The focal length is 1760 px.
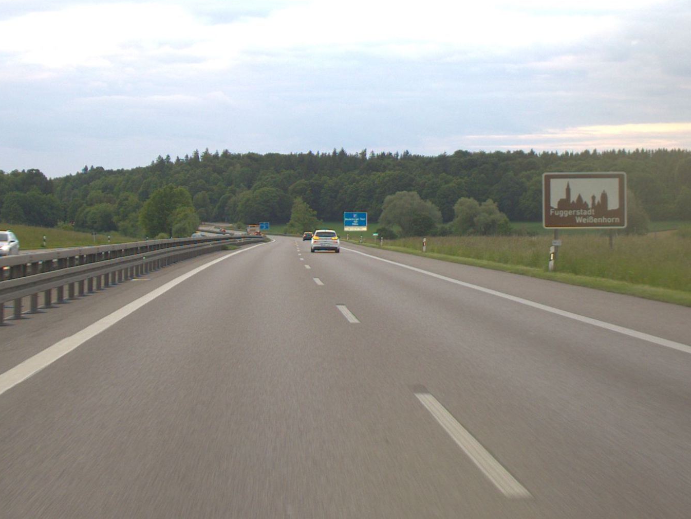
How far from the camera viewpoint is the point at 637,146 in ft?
209

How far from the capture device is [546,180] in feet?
210

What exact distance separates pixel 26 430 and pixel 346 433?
2341mm

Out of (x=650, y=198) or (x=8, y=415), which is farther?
(x=650, y=198)

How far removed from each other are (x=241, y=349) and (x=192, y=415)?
746 centimetres

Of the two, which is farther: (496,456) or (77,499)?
(496,456)

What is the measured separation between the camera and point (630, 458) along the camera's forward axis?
11.9 meters

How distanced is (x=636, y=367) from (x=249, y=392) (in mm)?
5417

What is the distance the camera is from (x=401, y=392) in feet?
53.1

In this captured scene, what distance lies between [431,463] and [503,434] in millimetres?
1813

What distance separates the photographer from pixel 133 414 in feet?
46.1

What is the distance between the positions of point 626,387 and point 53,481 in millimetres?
7981

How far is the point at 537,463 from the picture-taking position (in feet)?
37.9

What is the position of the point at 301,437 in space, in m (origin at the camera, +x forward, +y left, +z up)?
(12.72, 0.32, -1.28)

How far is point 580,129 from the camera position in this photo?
2517 inches

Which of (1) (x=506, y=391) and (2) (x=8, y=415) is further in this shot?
(1) (x=506, y=391)

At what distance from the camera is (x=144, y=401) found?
49.5ft

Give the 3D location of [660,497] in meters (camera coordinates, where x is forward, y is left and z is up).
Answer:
(10.12, -1.80, -1.35)

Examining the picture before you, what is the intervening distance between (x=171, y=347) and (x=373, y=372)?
4050 mm

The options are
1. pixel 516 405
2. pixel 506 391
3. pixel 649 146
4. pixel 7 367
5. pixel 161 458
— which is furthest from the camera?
pixel 649 146

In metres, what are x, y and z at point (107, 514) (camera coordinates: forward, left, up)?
(9.23, 1.25, -1.33)

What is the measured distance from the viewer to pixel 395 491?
10.2 meters

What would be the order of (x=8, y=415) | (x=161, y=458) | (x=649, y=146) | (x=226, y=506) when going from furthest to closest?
(x=649, y=146)
(x=8, y=415)
(x=161, y=458)
(x=226, y=506)
